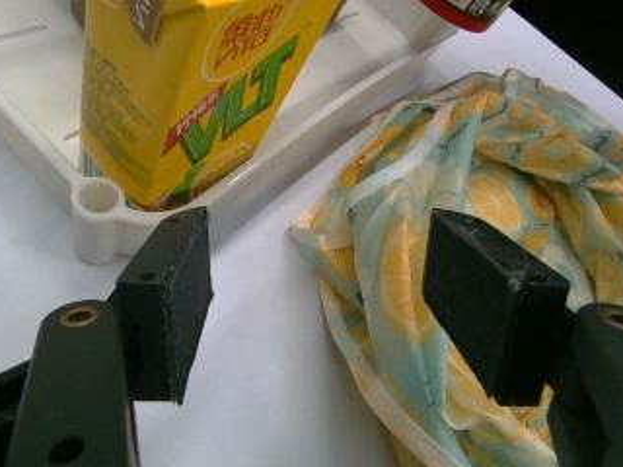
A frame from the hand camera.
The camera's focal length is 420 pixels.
Prompt: Pick the nearer of the spot at pixel (137, 76) and the spot at pixel (495, 374).
Response: The spot at pixel (495, 374).

Prompt: Tell me the distance from the viewpoint to the carton at (183, 96). Use cm.
Response: 11 centimetres.

Prompt: Quick one: depth of the spot at pixel (302, 288), in cm?
Response: 20 centimetres.

